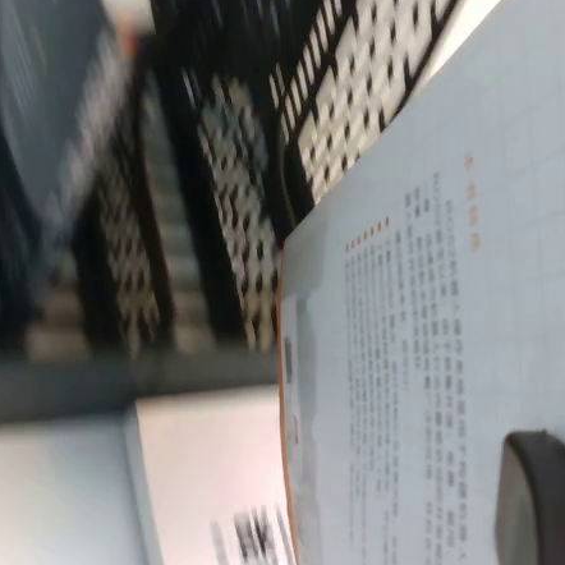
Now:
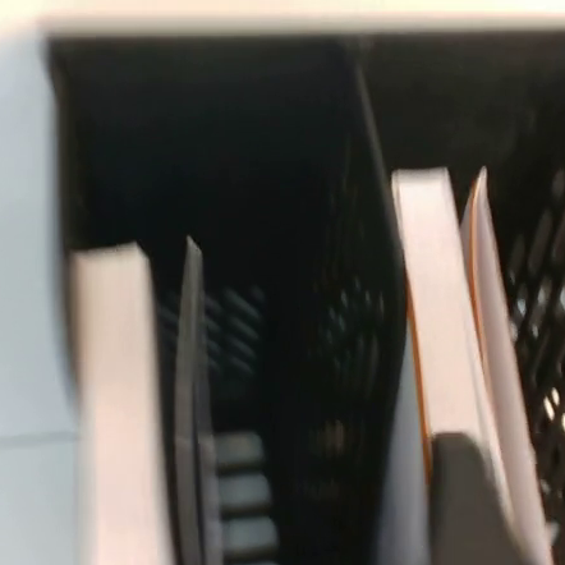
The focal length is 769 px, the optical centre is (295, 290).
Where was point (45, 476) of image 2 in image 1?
out of view
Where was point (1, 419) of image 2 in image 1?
out of view
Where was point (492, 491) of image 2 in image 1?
on the gripper
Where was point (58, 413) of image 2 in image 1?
out of view
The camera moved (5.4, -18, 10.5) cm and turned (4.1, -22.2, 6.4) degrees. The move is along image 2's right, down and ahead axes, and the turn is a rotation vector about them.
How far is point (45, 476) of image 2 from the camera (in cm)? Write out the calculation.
Same point in image 1: out of view, so can't triangulate
Depth ≈ 46.8 cm
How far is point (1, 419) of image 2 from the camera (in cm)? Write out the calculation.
Same point in image 1: out of view, so can't triangulate
Depth ≈ 45.3 cm
